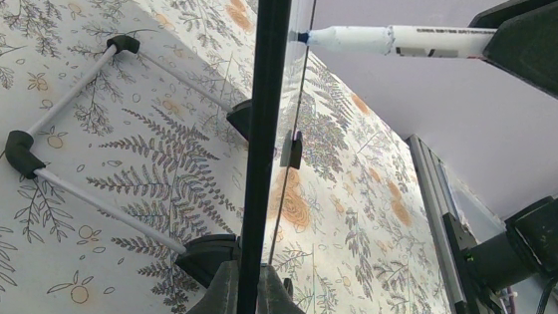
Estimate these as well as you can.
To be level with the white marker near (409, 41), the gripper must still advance 6.9 centimeters.
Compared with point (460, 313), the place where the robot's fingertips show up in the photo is higher.
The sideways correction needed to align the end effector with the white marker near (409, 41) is 5.8 centimeters to the right.
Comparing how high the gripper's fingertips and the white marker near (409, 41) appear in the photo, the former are lower.
